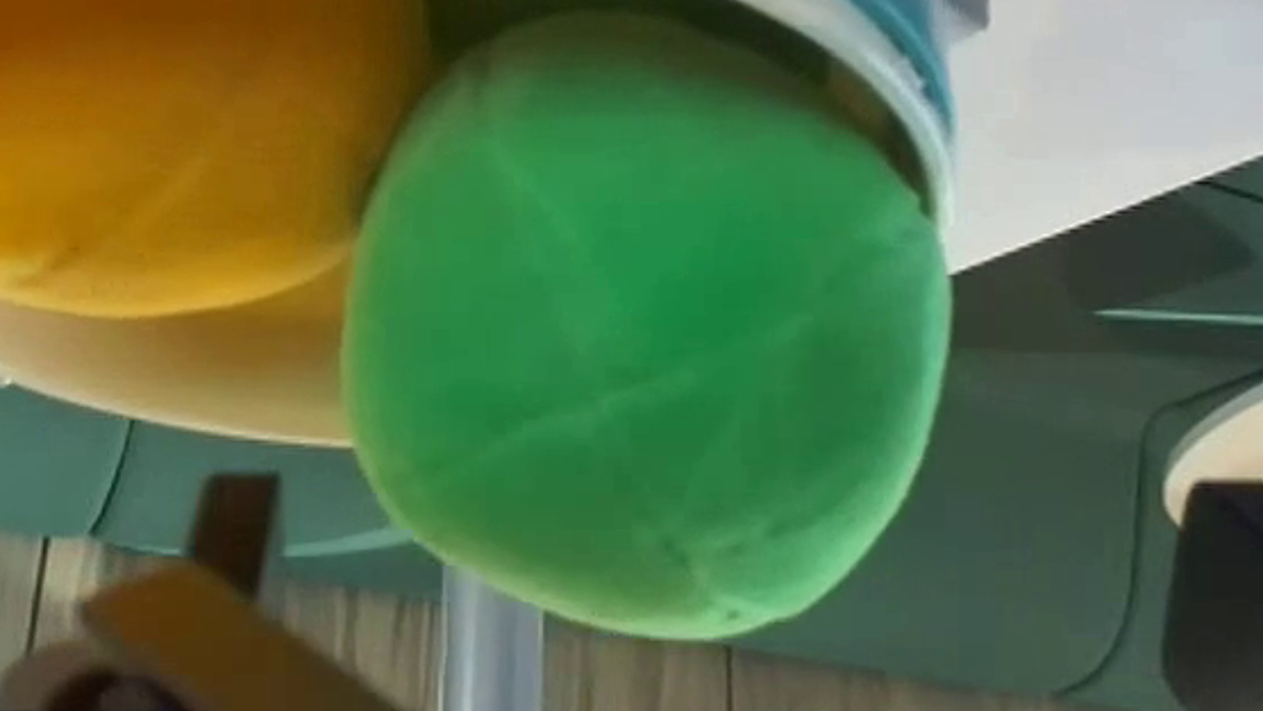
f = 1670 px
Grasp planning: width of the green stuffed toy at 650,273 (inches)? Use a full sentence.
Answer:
Width-wise, the green stuffed toy at 650,273 comes in at 2 inches.
